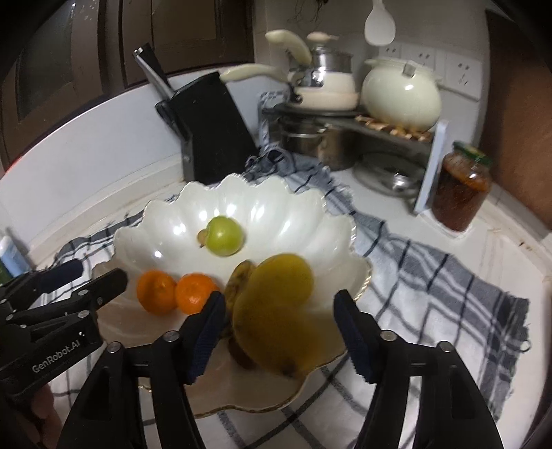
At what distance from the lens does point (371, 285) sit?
0.742ft

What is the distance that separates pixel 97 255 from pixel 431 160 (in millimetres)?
569

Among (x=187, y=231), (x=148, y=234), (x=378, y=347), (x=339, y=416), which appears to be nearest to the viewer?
(x=378, y=347)

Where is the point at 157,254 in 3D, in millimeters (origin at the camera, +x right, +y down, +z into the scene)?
(-161, 22, 250)

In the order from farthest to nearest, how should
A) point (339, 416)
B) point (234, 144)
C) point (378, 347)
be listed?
point (234, 144) → point (339, 416) → point (378, 347)

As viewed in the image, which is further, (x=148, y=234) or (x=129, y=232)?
(x=148, y=234)

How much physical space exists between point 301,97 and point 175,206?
1.019 ft

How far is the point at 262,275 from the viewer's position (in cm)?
17.7

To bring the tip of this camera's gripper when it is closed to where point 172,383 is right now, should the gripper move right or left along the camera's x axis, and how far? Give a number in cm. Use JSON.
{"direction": "left", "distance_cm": 3.3}

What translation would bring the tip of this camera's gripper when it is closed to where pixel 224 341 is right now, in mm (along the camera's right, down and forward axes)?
(-50, 57, 43)

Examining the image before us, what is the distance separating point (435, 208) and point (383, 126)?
0.564 ft

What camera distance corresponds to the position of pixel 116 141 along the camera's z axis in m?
0.322

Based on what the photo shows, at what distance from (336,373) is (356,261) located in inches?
4.14

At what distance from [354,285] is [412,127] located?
308mm

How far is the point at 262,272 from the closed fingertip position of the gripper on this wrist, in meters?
0.055

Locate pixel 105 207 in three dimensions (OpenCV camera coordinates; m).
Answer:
(-0.394, -0.070, 0.363)

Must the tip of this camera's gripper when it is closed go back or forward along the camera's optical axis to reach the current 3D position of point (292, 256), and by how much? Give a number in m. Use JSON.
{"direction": "forward", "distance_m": 0.060}

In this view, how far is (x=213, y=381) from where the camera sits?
0.140 meters

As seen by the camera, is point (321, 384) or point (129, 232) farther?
point (129, 232)

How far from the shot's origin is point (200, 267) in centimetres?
25.3

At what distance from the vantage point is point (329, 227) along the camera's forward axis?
22.9 centimetres

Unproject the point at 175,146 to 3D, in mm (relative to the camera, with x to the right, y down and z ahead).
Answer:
(-241, -212, 423)

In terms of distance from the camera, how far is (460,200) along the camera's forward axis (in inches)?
9.76

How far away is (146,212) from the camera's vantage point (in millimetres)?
247

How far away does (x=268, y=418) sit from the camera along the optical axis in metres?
0.132

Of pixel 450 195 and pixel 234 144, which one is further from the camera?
pixel 234 144

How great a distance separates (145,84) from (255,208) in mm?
379
